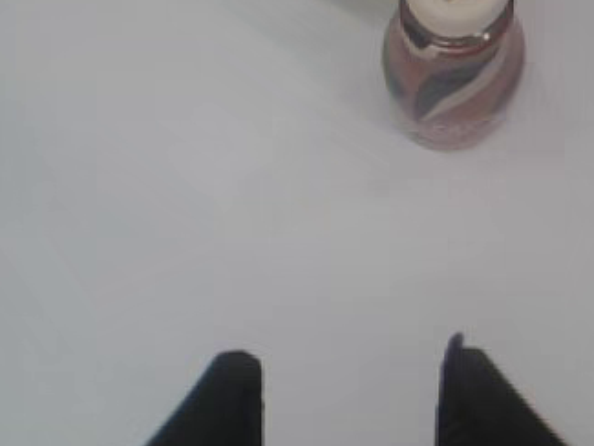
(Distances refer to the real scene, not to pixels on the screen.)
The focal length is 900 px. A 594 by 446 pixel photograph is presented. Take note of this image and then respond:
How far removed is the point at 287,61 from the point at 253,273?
0.10m

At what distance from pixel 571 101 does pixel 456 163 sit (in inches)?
2.39

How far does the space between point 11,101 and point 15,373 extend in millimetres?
135

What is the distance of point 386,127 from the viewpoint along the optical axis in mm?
426

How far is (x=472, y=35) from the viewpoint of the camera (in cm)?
27.7

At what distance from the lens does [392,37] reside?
12.69 inches

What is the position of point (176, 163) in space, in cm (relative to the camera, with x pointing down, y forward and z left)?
(-2.9, 44.2, 5.9)

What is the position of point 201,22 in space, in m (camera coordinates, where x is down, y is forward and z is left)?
(-0.100, 0.445, 0.047)

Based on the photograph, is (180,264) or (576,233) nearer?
(576,233)

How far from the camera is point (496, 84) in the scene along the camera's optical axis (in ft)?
1.08

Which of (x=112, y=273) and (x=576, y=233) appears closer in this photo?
(x=576, y=233)

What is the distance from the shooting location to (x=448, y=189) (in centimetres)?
41.9

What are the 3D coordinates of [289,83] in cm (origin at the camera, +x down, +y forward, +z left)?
(-6.8, 43.6, 0.4)

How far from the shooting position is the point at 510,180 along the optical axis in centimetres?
41.5

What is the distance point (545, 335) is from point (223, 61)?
0.20 m

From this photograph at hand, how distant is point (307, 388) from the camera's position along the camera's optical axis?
0.42m

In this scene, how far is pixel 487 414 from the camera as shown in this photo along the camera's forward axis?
3.90 inches

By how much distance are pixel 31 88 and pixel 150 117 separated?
0.211ft

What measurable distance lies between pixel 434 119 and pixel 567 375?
139 mm

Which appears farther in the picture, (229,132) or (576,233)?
(229,132)

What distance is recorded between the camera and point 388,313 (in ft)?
1.38
